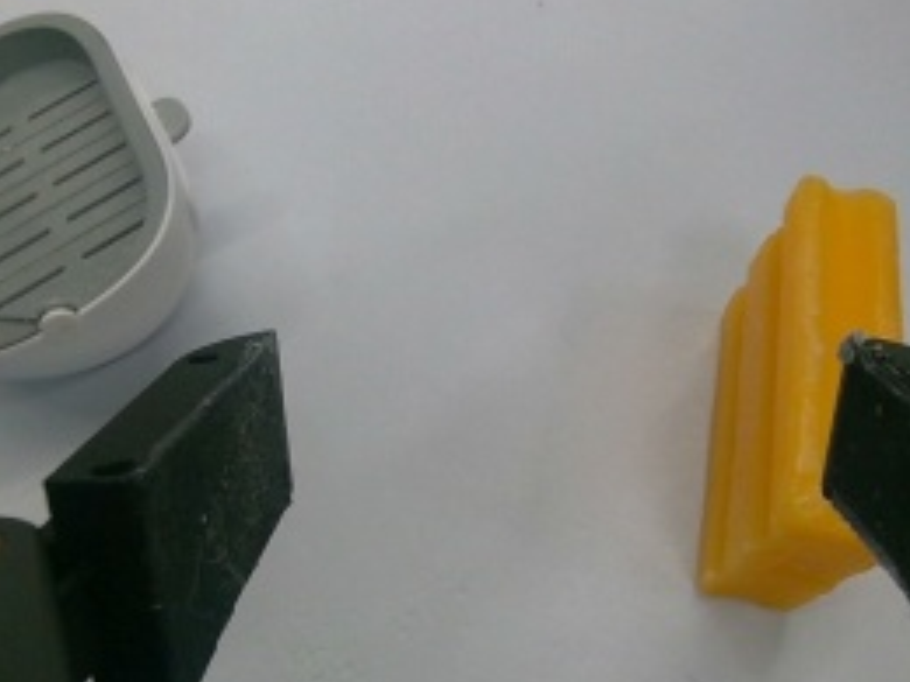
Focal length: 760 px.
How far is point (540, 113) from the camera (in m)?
0.321
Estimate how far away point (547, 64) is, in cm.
33.7
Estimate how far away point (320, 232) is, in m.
0.279
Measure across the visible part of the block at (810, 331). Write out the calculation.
Real span ≈ 12.1 cm
Endpoints: (777, 606), (829, 183)
Apparent span = √((829 - 777)² + (606 - 183)²) = 426 px
